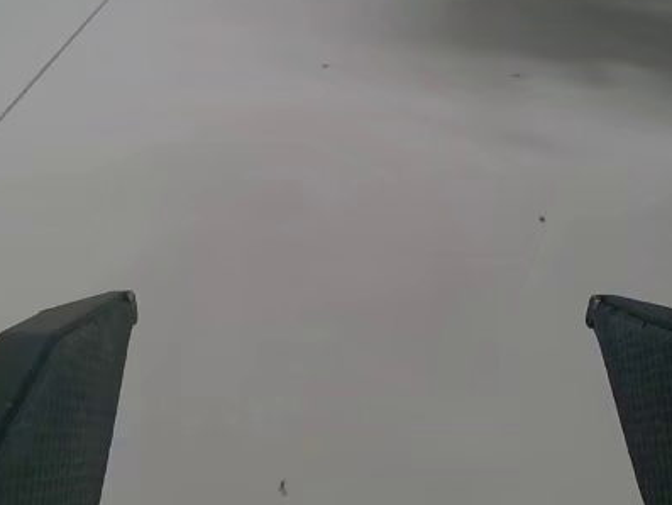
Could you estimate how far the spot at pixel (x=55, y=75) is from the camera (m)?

It's roughly 0.301 metres from the lens.

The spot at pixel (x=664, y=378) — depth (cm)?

Maybe 8.5 centimetres.

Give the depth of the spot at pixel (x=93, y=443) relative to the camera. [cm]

About 8.3 centimetres.

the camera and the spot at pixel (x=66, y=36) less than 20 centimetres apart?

No

